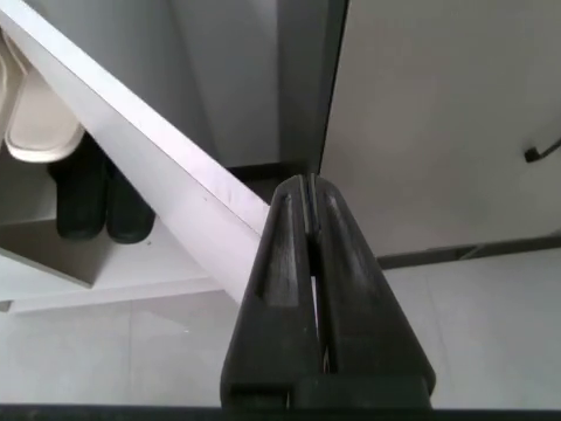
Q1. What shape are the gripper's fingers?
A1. They are long and taper to a narrow tip.

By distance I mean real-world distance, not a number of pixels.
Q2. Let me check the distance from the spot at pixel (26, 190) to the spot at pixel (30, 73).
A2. About 0.293 meters apart.

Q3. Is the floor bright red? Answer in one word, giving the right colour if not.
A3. Grey.

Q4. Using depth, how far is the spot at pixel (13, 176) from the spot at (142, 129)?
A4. Straight line: 0.603 meters.

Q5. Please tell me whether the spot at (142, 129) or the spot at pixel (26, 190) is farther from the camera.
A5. Probably the spot at pixel (26, 190).

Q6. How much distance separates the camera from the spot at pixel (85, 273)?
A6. 0.808 meters or so.

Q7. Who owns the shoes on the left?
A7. I can't tell from the photo who owns the shoes.

